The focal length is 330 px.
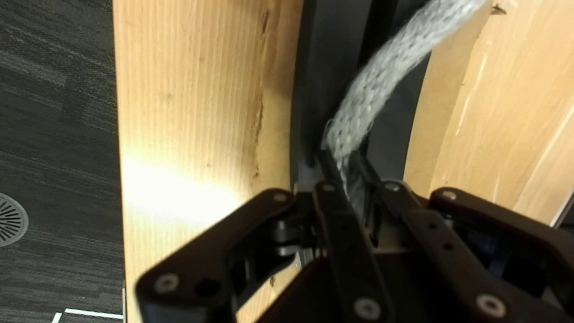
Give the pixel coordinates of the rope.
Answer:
(385, 73)

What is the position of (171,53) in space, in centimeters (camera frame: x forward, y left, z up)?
(19.7, 6.9, 6.6)

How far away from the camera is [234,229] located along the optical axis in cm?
10.2

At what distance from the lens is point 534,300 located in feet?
0.260

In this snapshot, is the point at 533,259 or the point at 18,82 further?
the point at 18,82

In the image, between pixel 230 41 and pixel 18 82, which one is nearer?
pixel 230 41

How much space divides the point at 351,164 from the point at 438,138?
8.1 cm

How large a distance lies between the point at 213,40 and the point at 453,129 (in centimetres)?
21.1

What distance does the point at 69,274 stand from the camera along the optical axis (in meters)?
1.296

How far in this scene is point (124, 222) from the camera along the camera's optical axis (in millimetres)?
238

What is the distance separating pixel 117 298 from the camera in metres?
1.430

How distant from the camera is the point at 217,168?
0.240 m

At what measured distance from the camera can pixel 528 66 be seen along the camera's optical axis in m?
0.276

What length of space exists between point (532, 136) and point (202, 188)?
30.9 centimetres

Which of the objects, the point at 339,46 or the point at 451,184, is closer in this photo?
the point at 339,46

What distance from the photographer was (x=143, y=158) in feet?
0.722

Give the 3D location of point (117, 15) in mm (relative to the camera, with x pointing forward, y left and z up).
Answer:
(181, 94, 81)

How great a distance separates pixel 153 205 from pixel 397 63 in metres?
0.188
